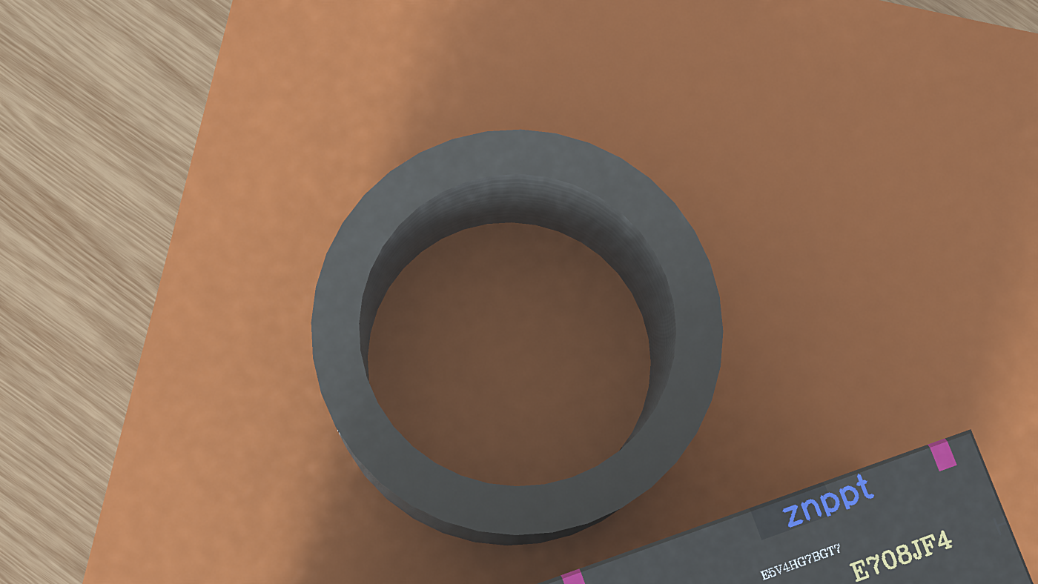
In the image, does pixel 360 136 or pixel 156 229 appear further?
pixel 156 229

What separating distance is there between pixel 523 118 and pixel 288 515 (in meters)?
0.126

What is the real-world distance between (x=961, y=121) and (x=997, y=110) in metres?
0.011

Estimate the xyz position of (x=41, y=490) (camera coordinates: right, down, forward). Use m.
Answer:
(-0.257, 0.106, 0.867)

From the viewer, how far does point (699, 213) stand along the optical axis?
444mm

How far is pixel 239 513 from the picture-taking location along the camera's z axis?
42.1cm

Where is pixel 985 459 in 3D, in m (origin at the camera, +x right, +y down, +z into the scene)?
(0.125, 0.045, 0.434)

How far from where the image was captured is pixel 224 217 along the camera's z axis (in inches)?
17.22

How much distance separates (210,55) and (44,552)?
291 mm

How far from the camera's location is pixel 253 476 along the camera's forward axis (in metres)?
0.424

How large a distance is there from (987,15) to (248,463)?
66.3cm

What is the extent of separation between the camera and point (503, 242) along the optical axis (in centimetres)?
44.0

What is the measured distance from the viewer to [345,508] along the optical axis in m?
0.423

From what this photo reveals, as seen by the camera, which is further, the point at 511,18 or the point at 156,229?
the point at 156,229

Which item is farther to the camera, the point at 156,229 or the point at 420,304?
the point at 156,229

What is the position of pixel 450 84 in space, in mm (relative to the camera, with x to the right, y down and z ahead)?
(-19, -58, 448)

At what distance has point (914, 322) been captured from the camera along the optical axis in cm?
44.1

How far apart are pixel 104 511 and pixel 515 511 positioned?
0.378ft

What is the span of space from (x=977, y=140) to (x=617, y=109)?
10.1 centimetres

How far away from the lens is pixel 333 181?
17.36 inches

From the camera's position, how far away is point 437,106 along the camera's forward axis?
0.447 metres
